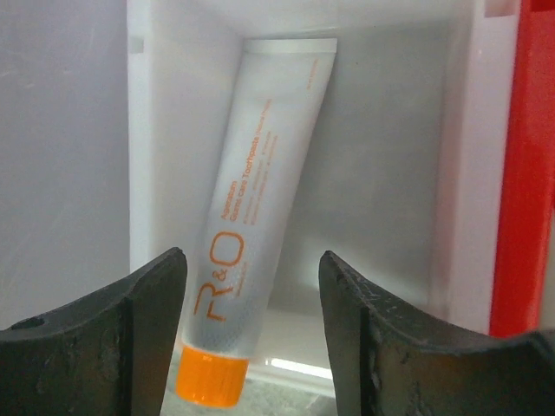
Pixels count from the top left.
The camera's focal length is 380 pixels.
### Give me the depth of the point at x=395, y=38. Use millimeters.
167

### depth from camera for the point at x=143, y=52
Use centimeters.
13

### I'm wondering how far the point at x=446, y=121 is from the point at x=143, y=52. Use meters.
0.13

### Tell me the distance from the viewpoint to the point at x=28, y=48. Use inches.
5

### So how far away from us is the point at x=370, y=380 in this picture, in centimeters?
7

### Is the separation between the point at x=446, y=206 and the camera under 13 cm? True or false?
false

